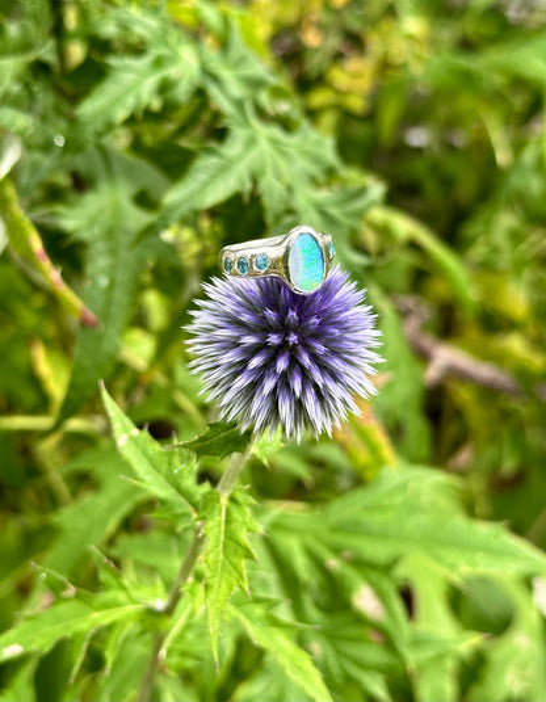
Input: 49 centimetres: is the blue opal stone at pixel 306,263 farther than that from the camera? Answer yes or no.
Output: No.
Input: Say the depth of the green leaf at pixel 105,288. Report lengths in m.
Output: Approximately 0.324 metres.
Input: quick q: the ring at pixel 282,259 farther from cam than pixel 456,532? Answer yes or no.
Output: No.
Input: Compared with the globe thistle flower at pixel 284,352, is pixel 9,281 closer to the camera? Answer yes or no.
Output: No.
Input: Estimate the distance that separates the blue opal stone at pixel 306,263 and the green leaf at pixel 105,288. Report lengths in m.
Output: Approximately 0.133 metres.
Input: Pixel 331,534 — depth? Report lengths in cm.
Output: Approximately 34.2 centimetres.
